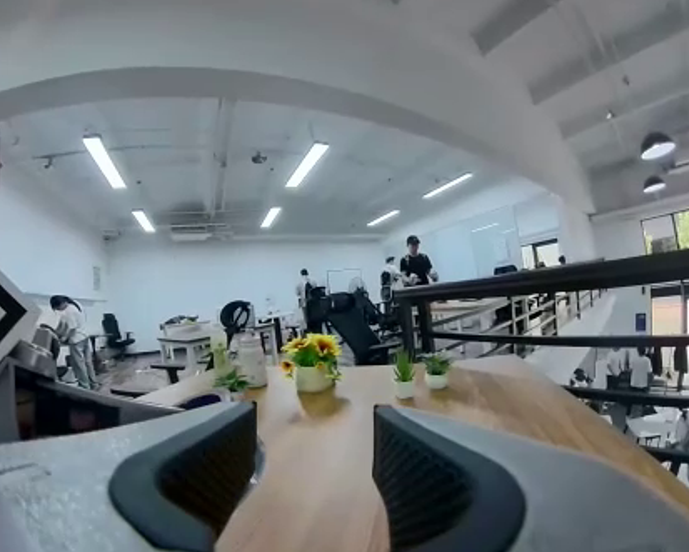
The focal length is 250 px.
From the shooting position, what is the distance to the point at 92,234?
12.863 ft

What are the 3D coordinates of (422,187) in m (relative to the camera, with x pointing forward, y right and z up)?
(5.349, 1.737, 1.937)

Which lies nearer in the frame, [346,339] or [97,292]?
[346,339]

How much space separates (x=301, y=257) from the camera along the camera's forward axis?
5.786 metres

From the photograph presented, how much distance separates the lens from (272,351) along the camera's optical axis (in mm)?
4188

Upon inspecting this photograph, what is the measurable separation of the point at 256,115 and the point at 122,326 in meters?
5.292

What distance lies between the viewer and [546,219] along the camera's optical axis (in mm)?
4213

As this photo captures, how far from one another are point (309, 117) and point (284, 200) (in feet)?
8.377

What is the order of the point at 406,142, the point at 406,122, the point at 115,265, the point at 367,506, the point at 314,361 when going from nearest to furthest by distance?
the point at 367,506 < the point at 314,361 < the point at 406,122 < the point at 406,142 < the point at 115,265

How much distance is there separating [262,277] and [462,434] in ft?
18.795

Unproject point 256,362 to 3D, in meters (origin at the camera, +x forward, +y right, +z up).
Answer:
(0.744, -0.278, -0.277)

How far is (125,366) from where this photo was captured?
12.187ft

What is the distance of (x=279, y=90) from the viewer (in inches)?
46.13

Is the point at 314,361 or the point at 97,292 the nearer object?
the point at 314,361

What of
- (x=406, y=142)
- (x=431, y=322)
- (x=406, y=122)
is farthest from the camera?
(x=406, y=142)

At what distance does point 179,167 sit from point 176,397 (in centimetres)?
403.2

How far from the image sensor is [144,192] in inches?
146.52

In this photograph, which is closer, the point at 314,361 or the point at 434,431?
the point at 434,431

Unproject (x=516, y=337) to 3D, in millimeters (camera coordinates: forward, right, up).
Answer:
(839, 640, -222)

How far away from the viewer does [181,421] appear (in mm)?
65

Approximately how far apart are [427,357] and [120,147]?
4.169m

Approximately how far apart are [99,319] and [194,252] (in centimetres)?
273.9

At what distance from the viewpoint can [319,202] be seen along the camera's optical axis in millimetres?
5705
